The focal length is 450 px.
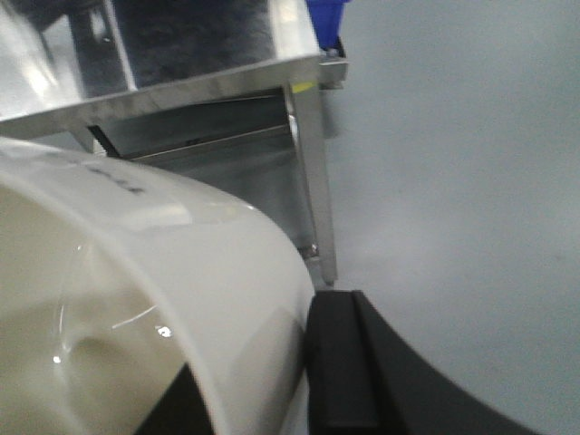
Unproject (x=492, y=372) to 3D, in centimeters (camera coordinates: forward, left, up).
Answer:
(102.8, -46.4, -39.1)

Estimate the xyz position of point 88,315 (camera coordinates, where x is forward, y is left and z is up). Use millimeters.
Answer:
(173, 77, -44)

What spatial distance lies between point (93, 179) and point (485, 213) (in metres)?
1.249

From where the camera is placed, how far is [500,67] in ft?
4.961

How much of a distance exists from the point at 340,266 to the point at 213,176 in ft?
1.921

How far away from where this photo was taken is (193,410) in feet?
0.254

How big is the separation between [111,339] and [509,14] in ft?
6.175

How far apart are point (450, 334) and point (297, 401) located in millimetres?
1072

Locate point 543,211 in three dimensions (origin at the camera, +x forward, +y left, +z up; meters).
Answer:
(1.223, -0.690, -0.026)

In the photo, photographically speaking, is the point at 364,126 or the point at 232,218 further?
the point at 364,126

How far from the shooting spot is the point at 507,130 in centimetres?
136.6

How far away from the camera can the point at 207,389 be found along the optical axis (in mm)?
76

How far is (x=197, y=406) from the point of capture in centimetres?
7.8

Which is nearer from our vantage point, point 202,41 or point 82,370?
point 82,370

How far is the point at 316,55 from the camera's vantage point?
1.906 ft

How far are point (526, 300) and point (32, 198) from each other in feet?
4.053

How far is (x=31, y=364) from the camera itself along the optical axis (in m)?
0.164

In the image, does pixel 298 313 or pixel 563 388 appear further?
pixel 563 388

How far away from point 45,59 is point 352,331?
69.5 centimetres

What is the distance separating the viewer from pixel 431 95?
1495mm

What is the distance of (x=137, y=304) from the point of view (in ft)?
0.565

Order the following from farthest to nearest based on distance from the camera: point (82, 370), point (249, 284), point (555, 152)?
point (555, 152) → point (82, 370) → point (249, 284)

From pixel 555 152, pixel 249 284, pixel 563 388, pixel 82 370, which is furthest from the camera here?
pixel 555 152
